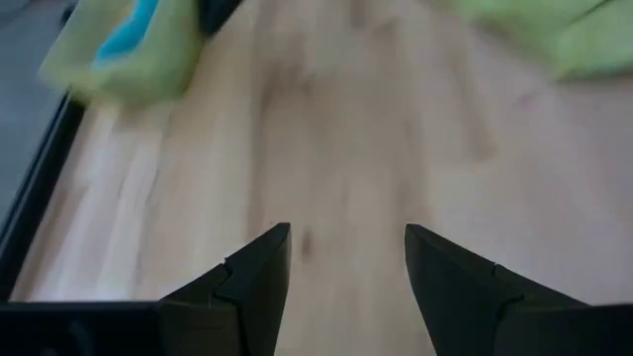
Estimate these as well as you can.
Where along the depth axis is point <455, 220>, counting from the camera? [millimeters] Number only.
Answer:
197
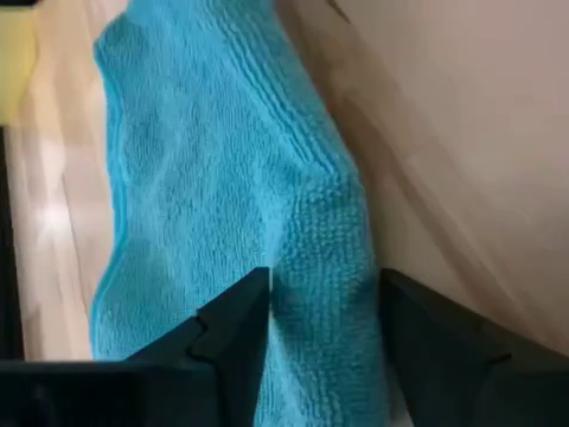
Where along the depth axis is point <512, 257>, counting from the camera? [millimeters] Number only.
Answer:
79
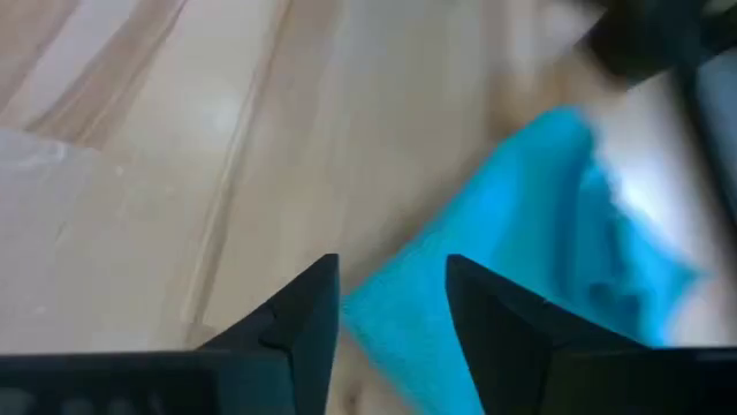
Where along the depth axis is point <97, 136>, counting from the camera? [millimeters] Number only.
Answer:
167
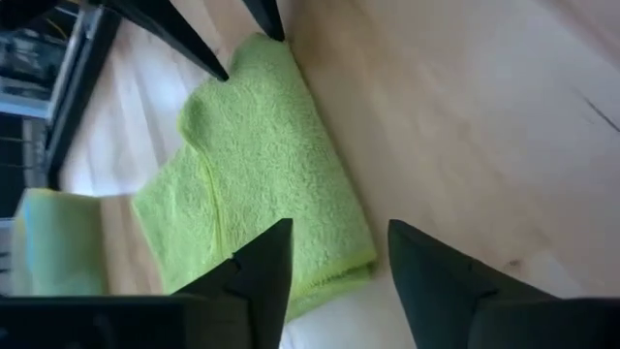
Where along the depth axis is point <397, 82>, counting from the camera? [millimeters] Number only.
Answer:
130
